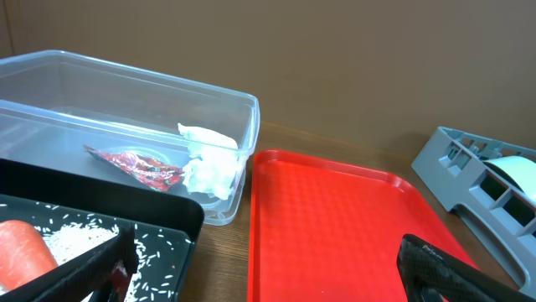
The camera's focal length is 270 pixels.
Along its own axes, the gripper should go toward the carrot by eighteen centimetres to the left and nine centimetres down.
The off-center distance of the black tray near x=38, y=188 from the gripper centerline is twenty-four centimetres to the left.
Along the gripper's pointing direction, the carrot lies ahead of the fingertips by eight centimetres.
